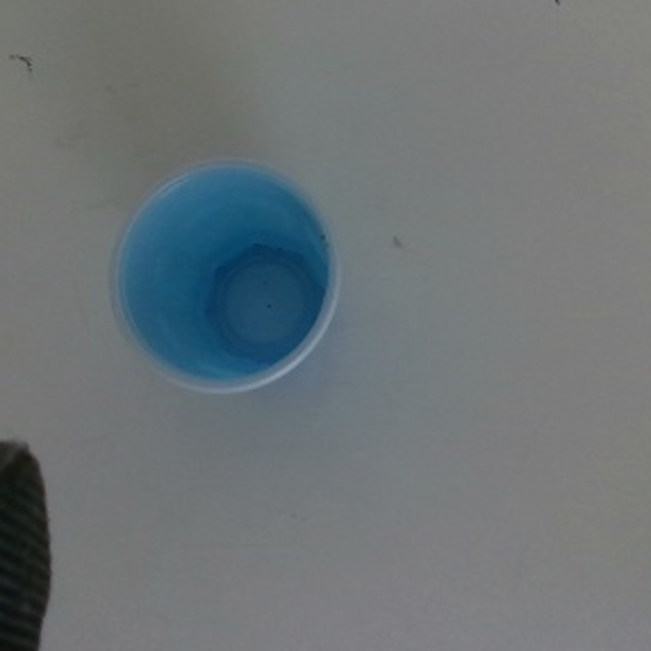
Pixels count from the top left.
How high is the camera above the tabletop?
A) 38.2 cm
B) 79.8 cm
A
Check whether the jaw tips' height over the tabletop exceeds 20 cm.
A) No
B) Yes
B
